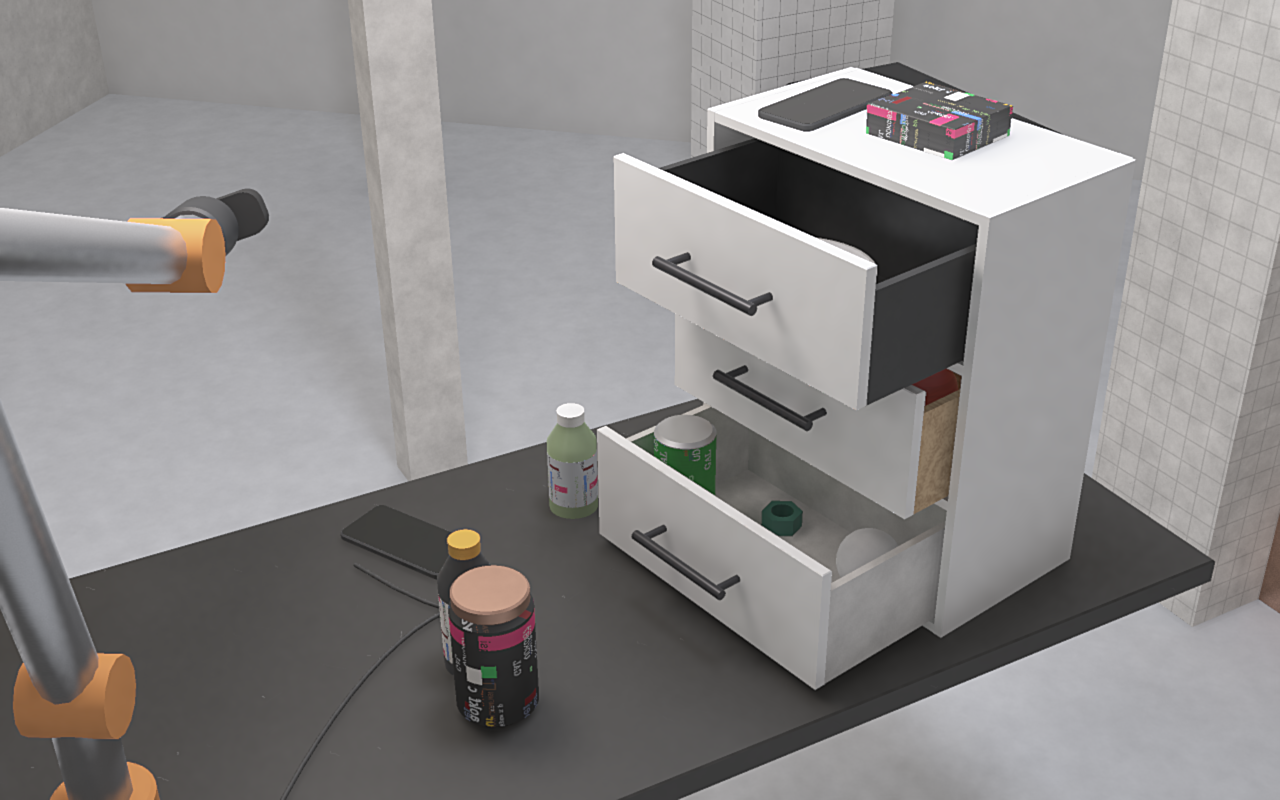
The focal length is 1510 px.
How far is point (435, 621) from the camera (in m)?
1.525
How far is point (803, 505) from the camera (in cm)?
167.6
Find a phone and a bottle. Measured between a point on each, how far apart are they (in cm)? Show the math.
Phone: at (400, 539), depth ≈ 163.5 cm
Bottle: at (572, 465), depth ≈ 164.5 cm
Difference in the image plane ≈ 20.3 cm
Depth difference = 164.5 - 163.5 = 1.0 cm
Total distance = √(difference in the image plane² + depth difference²) = √(20.3² + 1.0²) = 20.3 cm
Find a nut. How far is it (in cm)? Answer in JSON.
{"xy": [782, 518], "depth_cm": 161.9}
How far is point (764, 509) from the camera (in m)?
1.634
